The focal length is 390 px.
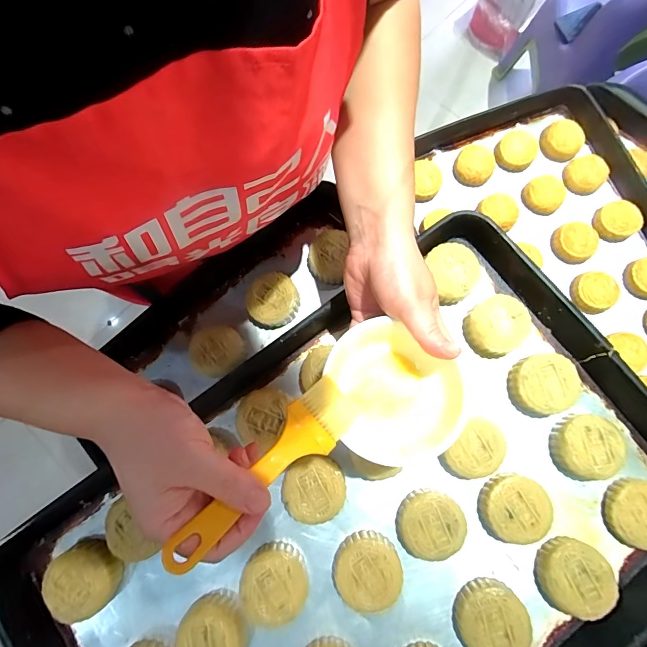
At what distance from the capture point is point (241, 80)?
0.605ft

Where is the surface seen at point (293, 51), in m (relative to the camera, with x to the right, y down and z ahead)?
(-0.014, -0.127, 0.180)

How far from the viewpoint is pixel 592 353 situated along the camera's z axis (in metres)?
0.396

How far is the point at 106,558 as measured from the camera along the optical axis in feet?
1.185

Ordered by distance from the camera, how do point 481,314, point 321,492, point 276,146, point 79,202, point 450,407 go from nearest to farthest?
point 79,202
point 276,146
point 450,407
point 321,492
point 481,314

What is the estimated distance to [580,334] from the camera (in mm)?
396

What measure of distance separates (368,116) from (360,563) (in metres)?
0.392

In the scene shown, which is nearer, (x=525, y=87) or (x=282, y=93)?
(x=282, y=93)

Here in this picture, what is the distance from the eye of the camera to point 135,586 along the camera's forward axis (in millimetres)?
375

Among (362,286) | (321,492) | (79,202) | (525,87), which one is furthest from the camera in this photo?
(525,87)

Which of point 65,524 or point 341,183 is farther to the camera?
point 65,524

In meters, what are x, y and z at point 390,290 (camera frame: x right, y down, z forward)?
(0.051, -0.025, 0.290)

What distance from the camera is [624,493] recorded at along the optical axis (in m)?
0.378

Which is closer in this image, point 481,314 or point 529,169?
point 481,314

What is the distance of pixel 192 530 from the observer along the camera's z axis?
22.7 cm

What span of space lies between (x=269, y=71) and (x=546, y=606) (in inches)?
19.45

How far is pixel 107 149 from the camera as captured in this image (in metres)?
0.174

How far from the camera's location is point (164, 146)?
19.4cm

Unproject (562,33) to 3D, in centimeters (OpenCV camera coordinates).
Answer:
(65.8, -79.8, 106.2)

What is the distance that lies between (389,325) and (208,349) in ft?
0.742

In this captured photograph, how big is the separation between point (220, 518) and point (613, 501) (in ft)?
1.253

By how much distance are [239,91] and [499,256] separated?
1.095 feet

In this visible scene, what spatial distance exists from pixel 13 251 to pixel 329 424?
0.214m
